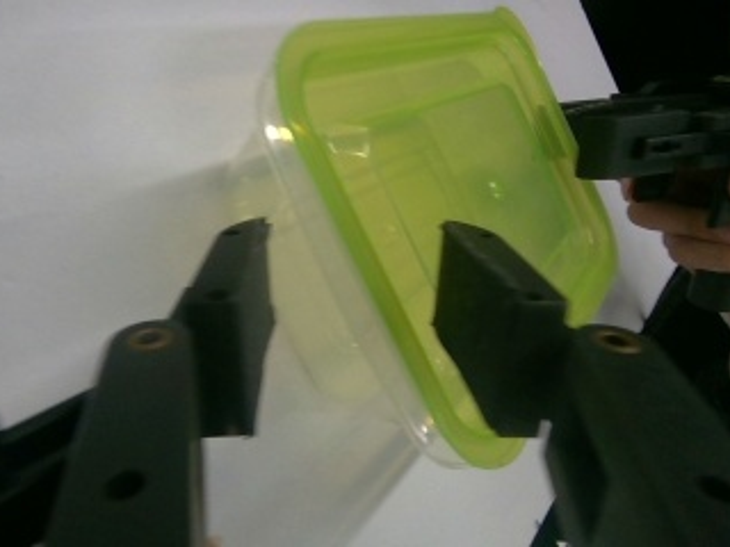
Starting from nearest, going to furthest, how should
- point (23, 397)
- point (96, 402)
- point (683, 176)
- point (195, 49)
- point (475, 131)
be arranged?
point (96, 402) < point (23, 397) < point (195, 49) < point (475, 131) < point (683, 176)

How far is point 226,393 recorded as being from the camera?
7.4 centimetres

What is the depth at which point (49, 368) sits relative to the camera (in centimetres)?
9.5

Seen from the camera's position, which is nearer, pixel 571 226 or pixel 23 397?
pixel 23 397

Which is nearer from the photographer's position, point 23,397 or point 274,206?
point 23,397

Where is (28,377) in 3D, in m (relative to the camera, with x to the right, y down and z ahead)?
(-0.067, 0.021, 0.092)

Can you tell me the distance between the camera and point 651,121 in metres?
0.193

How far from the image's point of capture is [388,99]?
15.1 centimetres

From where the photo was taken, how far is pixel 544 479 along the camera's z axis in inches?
8.76

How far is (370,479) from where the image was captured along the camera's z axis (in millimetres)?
150

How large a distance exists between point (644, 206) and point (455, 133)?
0.445 feet

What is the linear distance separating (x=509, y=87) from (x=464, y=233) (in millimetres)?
114

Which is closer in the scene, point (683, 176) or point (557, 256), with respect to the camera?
point (557, 256)

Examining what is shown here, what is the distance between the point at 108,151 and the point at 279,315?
0.206ft

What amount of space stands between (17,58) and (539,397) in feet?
0.430

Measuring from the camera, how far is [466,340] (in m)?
0.095

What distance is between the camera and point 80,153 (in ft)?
0.365

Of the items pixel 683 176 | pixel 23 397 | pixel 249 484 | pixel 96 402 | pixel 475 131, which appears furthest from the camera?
pixel 683 176

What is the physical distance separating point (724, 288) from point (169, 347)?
0.897 feet

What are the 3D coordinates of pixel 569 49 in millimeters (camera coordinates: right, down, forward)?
(166, -184, 419)

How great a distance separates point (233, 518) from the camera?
11.5cm

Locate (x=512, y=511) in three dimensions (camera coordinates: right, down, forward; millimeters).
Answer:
(57, 94, 199)
